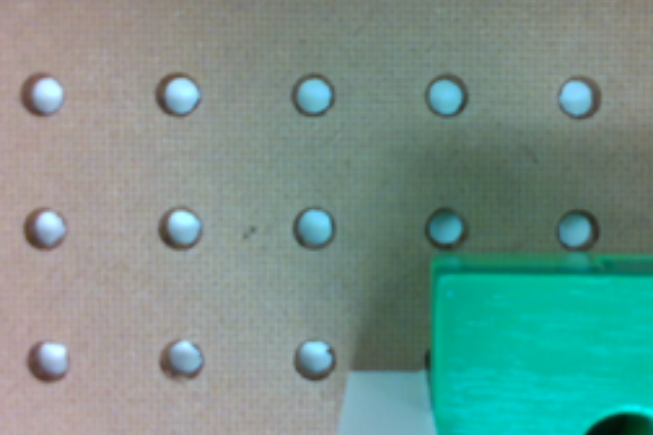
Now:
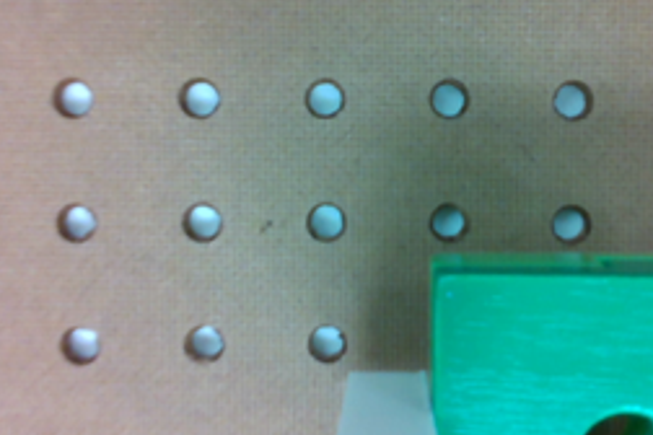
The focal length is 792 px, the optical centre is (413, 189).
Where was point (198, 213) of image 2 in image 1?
[176, 218]
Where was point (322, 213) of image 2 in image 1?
[310, 218]
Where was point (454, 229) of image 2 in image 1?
[452, 235]
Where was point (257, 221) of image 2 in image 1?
[240, 227]
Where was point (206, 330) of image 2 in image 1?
[183, 344]
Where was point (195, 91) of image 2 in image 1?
[174, 87]
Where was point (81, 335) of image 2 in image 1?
[50, 349]
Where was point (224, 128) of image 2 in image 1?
[204, 126]
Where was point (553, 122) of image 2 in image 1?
[558, 121]
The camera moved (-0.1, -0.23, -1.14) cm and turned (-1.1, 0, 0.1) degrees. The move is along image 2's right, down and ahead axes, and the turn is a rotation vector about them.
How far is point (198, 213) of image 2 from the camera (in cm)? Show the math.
In image 1: (176, 218)
Lens distortion: small
Corrected for the turn = (176, 218) rotated by (1.1, 0, -0.1) degrees = (176, 203)
Shift in x = 176 - 198 = -22 px
Pixels from centre = 176 - 413 = -237 px
Depth = (focal length · move right - pixels from centre · move ahead) / shift = (792 · (-0.1) - (-237) · (-1.14)) / (-22) = (-79.2 - 270.18) / (-22) = -349.38 / (-22) = 15.9 cm
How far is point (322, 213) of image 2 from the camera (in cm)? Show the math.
In image 1: (310, 218)
Lens distortion: small
Corrected for the turn = (310, 218) rotated by (1.1, 0, -0.1) degrees = (310, 203)
Shift in x = 310 - 322 = -12 px
Pixels from centre = 310 - 413 = -103 px
Depth = (focal length · move right - pixels from centre · move ahead) / shift = (792 · (-0.1) - (-103) · (-1.14)) / (-12) = (-79.2 - 117.42) / (-12) = -196.62 / (-12) = 16.4 cm
